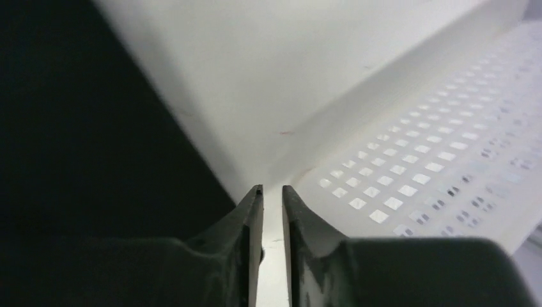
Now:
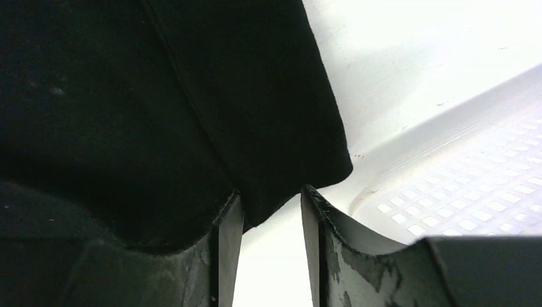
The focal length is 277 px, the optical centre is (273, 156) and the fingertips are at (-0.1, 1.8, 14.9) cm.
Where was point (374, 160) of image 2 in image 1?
[304, 136]
